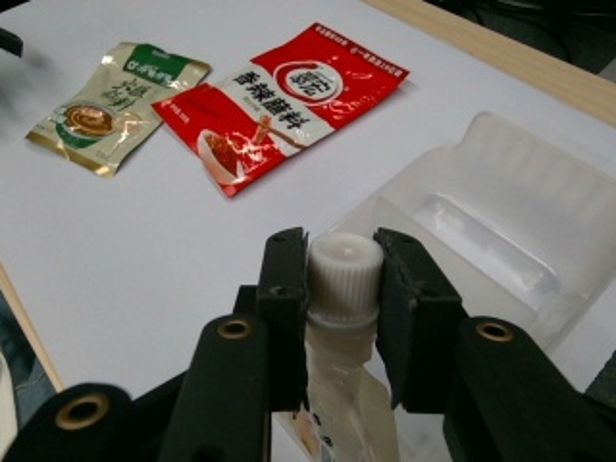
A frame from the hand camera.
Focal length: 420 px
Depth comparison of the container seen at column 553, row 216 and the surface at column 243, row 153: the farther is the surface at column 243, row 153.
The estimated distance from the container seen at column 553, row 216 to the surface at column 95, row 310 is thirty-five centimetres.
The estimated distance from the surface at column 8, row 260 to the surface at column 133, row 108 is nineteen centimetres.
